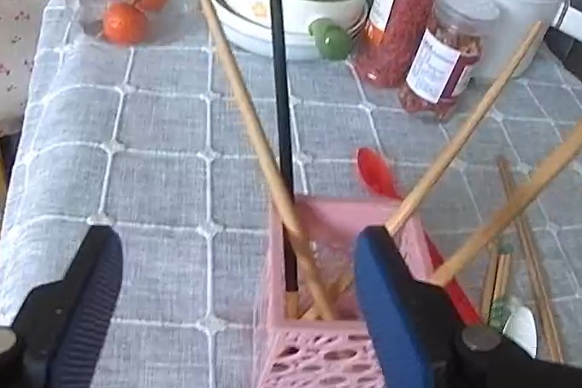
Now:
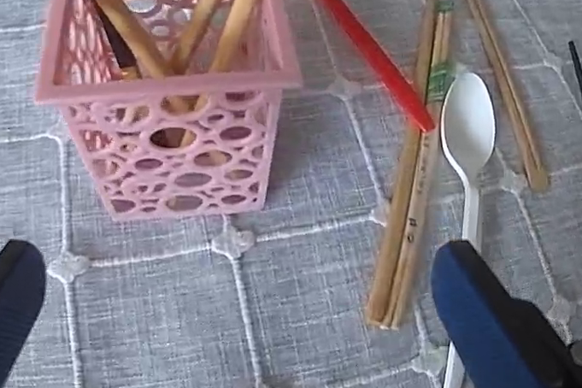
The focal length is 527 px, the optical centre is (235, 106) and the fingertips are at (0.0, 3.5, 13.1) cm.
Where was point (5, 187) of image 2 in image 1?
[158, 363]
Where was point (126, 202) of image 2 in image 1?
out of view
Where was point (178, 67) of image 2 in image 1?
[334, 297]
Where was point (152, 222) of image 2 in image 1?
out of view
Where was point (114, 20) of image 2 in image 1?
[301, 262]
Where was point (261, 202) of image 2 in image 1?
out of view
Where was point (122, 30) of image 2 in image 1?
[305, 269]
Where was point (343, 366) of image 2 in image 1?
out of view
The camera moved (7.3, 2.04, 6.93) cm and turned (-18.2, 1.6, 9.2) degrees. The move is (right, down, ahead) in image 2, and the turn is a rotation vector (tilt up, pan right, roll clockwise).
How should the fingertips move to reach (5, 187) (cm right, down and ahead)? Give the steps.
Match in image 1: (158, 363)
Lens distortion: too large to triangulate
Depth by eye: about 22.5 cm
Right of the camera: about -10.6 cm
Down from the camera: about 3.8 cm
From the fingertips = (right, down, depth) - fingertips = (-10.6, 3.8, 22.5) - (0.0, 3.5, 13.1) = (-10.6, 0.3, 9.4) cm
If I closed now, would that point be between the fingertips? no
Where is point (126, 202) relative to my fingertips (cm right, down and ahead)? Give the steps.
Match in image 1: out of view, so can't triangulate
Depth by eye: about 20.9 cm
Right of the camera = (x - centre x) * depth / focal length = (126 - 235) * 20.9 / 527 = -4.3 cm
Down from the camera = (y - centre y) * depth / focal length = (202 - 106) * 20.9 / 527 = 3.8 cm
From the fingertips = (right, down, depth) - fingertips = (-4.3, 3.8, 20.9) - (0.0, 3.5, 13.1) = (-4.3, 0.3, 7.8) cm
If I closed now, would that point be between the fingertips? no
